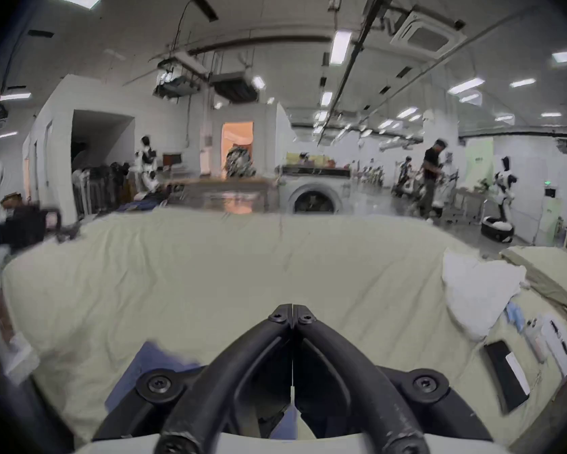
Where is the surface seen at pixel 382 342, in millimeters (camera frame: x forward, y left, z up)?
(260, -165, -199)

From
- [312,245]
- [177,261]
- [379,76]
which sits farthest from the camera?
[379,76]

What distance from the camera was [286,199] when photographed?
158.7 centimetres

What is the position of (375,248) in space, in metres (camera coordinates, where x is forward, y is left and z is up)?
(0.604, -0.313, -0.077)

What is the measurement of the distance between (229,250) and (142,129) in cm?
554.7

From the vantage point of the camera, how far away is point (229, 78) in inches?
162.02

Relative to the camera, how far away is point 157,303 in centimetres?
33.8

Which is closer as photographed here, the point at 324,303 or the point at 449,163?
the point at 324,303

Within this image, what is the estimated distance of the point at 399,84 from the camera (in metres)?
5.923

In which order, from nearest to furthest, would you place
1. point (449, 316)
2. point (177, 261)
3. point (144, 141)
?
point (449, 316), point (177, 261), point (144, 141)

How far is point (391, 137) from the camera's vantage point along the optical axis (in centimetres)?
653.8

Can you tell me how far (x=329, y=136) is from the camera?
7.180 metres

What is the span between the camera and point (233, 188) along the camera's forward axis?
1472mm

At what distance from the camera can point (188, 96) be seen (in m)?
5.010

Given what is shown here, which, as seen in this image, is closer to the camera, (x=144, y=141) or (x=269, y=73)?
(x=144, y=141)

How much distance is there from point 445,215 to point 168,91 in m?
8.401

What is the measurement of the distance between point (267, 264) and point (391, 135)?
8441mm

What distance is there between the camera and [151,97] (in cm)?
384.9

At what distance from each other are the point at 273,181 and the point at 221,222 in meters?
0.672

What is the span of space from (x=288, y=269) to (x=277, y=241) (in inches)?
7.66

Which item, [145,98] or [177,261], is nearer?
[177,261]

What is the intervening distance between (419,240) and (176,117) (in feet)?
22.998

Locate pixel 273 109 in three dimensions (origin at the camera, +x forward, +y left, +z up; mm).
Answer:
(5734, 393, 3987)
